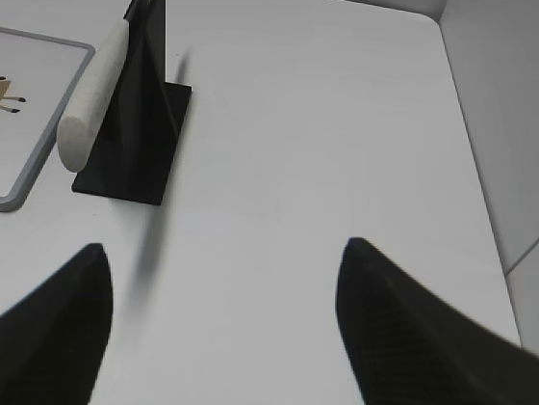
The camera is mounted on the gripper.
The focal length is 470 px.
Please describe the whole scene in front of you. A mostly empty white surface stretches across the view, with a black stand holding a pale, rounded, elongated piece toward the upper left. Beside it at the left edge is part of a grey-rimmed tray with some small light-brown and dark items on it. Two blurry dark gripper fingers show at the bottom, and a grey panel runs along the right side.
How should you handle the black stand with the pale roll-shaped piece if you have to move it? Grip its upright black part firmly and keep it level so it doesn't tip over.
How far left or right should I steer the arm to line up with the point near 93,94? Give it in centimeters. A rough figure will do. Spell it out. left: eight centimetres
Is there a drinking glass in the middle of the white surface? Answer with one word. No
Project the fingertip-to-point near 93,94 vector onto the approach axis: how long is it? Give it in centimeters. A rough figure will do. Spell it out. eighteen centimetres
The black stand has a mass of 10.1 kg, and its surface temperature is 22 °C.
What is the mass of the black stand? 10.1 kg
